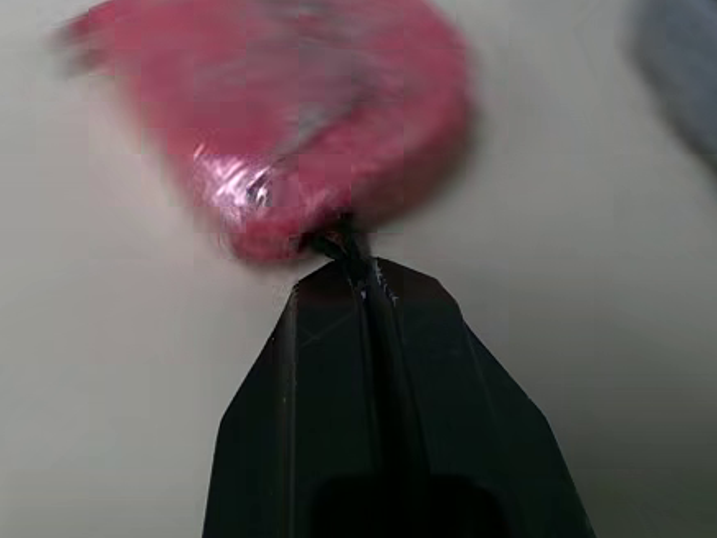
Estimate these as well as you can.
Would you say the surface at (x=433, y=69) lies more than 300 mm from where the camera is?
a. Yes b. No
b
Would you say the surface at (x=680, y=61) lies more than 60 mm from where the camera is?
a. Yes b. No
a
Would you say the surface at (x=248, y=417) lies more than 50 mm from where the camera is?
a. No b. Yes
b
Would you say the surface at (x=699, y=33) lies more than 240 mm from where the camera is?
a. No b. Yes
a
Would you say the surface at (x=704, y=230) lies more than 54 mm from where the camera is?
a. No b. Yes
b
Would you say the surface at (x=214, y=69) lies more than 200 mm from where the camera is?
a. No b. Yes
a
